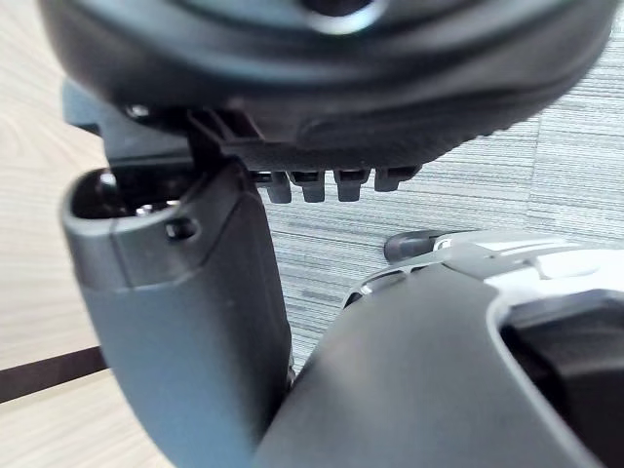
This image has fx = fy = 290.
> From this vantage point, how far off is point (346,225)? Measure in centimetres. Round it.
about 61 cm
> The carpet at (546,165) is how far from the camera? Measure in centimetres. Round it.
about 52 cm
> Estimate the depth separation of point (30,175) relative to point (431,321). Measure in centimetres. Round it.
about 21 cm
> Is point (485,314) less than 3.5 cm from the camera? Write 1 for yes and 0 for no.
0
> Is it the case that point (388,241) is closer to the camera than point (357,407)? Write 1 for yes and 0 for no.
0
